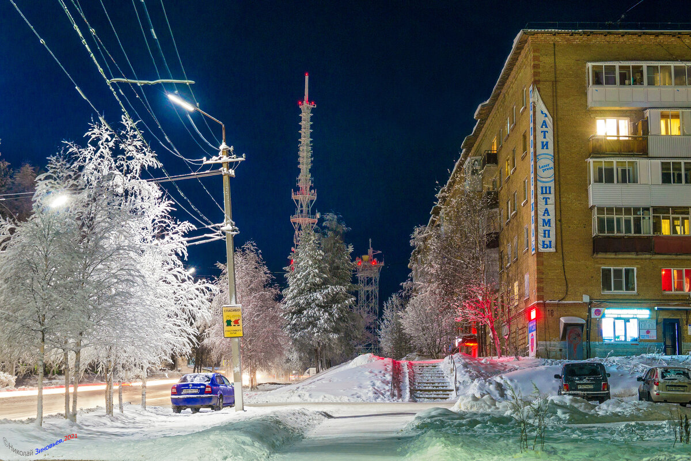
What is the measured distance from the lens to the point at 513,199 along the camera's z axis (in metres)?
46.9

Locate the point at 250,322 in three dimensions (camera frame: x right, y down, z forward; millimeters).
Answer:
(-7071, 6877, 52188)

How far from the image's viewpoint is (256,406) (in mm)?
28641

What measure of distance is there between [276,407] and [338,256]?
101ft

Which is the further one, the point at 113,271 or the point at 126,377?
the point at 126,377

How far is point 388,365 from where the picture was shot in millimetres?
37594

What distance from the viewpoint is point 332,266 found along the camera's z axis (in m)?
57.1

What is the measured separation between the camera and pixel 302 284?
55.2 m

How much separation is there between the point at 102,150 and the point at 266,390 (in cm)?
3091

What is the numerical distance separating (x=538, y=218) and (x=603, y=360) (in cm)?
975

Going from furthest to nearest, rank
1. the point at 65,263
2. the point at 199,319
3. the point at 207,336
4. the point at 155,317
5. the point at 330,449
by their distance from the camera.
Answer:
the point at 207,336, the point at 199,319, the point at 155,317, the point at 65,263, the point at 330,449

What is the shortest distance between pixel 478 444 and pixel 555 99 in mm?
32618

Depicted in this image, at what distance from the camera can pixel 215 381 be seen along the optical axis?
2448 centimetres

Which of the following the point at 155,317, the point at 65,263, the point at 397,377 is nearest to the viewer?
the point at 65,263

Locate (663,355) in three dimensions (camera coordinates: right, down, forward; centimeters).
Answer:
(1542, 609, 3394)

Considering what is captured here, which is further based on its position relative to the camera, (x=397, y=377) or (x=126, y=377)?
(x=397, y=377)

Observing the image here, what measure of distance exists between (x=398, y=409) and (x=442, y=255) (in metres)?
25.1

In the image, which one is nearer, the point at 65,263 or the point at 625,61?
the point at 65,263

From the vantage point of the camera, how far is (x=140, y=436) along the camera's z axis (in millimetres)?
14906

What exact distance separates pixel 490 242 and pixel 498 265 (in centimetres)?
178

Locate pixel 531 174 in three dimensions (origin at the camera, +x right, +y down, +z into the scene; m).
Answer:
(10.80, -3.24, 40.53)

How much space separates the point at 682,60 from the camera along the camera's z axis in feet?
135

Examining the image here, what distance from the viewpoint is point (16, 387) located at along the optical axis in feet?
142
